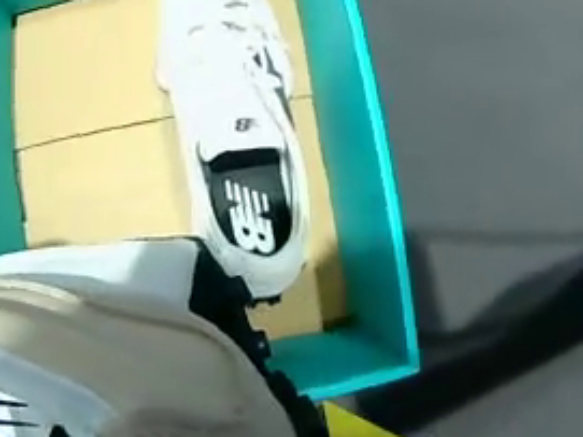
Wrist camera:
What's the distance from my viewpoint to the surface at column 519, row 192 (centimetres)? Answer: Approx. 43.6 cm.
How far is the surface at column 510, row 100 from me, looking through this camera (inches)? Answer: Approx. 17.3 in.
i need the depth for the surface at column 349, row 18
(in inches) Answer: Approx. 10.8 in.
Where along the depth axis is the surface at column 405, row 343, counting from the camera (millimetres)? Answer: Approx. 272 mm.
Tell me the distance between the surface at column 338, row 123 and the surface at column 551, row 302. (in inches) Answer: Approx. 12.4 in.
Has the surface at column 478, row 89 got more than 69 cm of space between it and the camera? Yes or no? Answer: No.
